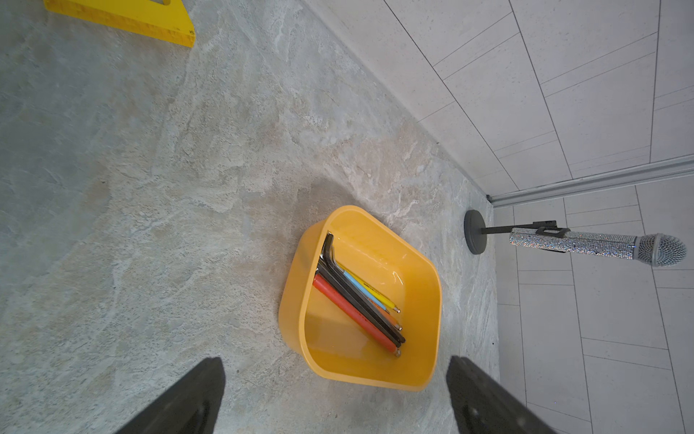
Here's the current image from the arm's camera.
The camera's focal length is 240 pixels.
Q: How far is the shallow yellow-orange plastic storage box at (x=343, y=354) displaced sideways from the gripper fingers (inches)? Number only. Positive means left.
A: -0.3
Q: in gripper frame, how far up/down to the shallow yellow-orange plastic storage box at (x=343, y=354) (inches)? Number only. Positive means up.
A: -7.2
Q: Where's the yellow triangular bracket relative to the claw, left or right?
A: left
